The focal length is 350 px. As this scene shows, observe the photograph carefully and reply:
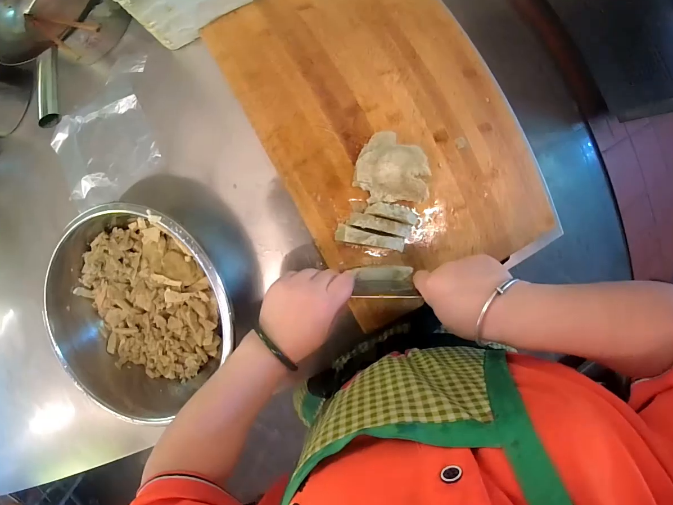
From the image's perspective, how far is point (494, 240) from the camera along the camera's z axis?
42.9 centimetres

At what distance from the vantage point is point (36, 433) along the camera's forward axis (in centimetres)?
129.7

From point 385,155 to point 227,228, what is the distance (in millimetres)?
241

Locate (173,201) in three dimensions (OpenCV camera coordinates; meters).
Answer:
(-0.223, -0.075, 0.436)

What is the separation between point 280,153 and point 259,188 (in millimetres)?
271

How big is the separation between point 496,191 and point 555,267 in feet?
4.473

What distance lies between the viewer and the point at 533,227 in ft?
1.399

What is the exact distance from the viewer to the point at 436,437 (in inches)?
6.89

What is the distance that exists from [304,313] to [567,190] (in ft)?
5.113

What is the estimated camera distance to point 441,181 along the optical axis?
0.419 m

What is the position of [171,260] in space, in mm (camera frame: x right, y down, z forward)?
(-198, 6, 382)

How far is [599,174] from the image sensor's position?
1.246 meters

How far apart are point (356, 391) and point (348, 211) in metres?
0.225

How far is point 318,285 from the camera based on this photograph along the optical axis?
12.99 inches

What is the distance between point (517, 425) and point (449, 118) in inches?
14.61

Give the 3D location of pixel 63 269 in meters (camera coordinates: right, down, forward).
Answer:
(-0.376, 0.012, 0.365)

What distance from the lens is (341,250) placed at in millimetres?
424

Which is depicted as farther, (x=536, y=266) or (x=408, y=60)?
(x=536, y=266)

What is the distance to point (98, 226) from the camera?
37.2 centimetres

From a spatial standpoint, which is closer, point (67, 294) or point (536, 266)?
point (67, 294)
